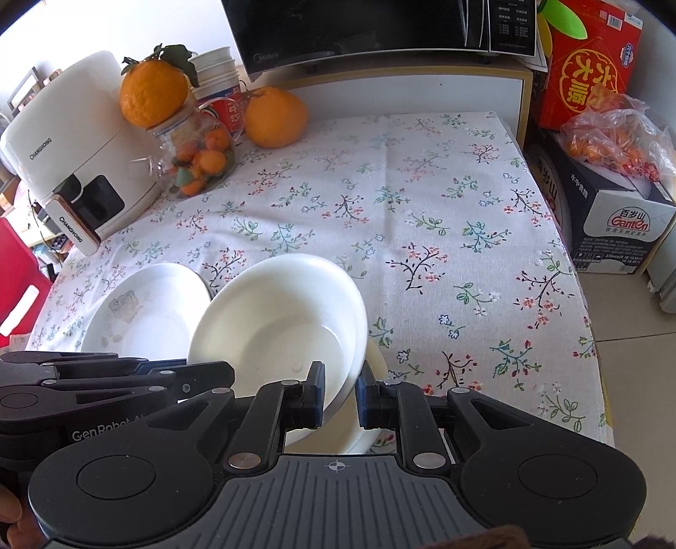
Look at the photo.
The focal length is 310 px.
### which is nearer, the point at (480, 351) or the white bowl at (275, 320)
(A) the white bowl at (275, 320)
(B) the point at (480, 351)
(A) the white bowl at (275, 320)

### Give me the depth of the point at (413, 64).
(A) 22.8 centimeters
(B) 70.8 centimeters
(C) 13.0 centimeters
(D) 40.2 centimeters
(D) 40.2 centimeters

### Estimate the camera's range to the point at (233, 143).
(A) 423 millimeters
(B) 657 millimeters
(A) 423 millimeters

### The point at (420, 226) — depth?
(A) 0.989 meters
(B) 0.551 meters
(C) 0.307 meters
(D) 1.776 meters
(C) 0.307 meters

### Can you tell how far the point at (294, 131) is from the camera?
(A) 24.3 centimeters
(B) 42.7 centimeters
(B) 42.7 centimeters

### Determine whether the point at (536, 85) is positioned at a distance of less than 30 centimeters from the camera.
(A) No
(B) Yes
(A) No

